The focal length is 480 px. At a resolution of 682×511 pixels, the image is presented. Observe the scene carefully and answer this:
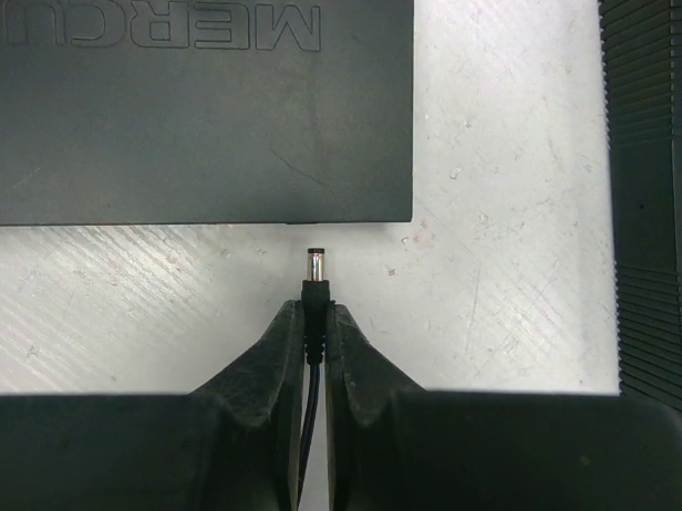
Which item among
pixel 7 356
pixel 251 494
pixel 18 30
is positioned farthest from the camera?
pixel 7 356

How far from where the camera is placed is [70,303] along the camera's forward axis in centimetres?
14.1

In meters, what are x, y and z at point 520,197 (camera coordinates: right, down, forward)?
(0.059, -0.019, 0.159)

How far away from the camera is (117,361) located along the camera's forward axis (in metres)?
0.145

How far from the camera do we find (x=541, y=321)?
6.48 inches

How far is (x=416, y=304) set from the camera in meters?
0.157

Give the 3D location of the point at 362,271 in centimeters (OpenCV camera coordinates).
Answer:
(0.7, 0.5, 15.4)

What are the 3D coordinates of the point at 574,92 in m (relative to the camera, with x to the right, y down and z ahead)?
(0.076, -0.053, 0.158)

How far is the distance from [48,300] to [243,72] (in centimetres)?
8.9

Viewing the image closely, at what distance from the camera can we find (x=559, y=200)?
161 mm

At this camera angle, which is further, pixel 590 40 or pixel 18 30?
pixel 590 40

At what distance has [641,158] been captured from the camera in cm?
14.8

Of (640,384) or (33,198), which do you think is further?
(640,384)

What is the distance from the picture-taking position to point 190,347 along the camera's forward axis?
0.486ft

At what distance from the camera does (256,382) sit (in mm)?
84

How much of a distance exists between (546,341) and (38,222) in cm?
15.9

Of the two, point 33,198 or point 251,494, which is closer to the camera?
point 251,494

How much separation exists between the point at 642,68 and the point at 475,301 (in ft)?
0.279

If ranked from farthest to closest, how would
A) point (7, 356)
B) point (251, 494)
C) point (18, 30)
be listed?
1. point (7, 356)
2. point (18, 30)
3. point (251, 494)

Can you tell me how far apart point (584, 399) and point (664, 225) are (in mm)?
134

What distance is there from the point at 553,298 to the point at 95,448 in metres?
0.160

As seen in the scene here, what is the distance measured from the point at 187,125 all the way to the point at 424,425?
4.26 inches

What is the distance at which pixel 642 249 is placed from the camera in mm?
152
